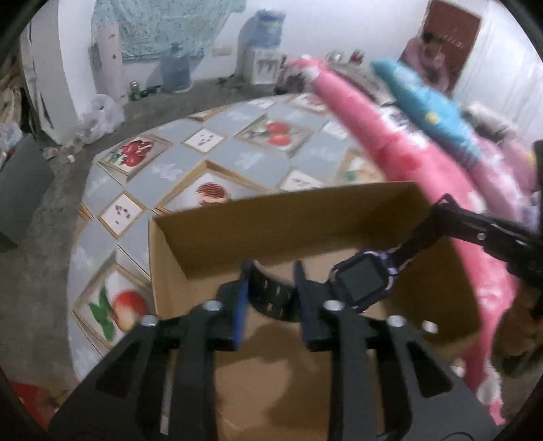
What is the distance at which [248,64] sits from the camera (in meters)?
1.520

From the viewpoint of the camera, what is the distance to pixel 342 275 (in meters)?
0.154

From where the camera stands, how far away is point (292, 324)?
217 millimetres

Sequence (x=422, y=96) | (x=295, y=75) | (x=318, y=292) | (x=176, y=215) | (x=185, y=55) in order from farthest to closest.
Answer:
(x=185, y=55) > (x=295, y=75) > (x=422, y=96) > (x=176, y=215) > (x=318, y=292)

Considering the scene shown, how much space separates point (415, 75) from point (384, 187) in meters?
0.848

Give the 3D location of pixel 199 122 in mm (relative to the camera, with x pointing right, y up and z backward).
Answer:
(-161, 203, -402)

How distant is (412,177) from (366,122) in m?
0.193

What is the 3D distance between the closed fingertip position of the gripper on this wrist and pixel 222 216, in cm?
7.0

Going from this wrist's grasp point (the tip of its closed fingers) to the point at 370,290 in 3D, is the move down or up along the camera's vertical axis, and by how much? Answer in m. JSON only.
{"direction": "down", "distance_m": 0.023}

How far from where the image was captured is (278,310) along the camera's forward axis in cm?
10.4

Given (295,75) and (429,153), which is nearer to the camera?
(429,153)

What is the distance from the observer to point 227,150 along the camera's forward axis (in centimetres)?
36.5

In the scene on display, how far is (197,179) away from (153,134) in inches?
7.02

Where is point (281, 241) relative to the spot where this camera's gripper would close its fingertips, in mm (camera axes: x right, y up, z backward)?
(10, 5, -112)

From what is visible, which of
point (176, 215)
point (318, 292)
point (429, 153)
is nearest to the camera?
point (318, 292)

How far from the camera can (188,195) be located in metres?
0.298

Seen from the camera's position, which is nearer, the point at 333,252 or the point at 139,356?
the point at 139,356

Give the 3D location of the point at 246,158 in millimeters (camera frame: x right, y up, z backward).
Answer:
(-47, 103, -361)

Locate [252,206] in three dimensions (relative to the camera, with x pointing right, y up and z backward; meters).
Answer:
(-0.018, 0.008, -0.178)

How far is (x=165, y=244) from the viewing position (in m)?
0.165

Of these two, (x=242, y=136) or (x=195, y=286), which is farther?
(x=242, y=136)

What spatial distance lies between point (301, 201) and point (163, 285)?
0.140m

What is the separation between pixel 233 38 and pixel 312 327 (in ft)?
6.926

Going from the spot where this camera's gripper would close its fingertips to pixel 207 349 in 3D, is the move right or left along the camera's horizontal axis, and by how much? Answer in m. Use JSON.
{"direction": "left", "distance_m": 0.022}

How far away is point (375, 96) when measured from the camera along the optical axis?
53.5 cm

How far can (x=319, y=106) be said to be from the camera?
50.9 cm

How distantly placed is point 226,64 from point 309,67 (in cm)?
141.5
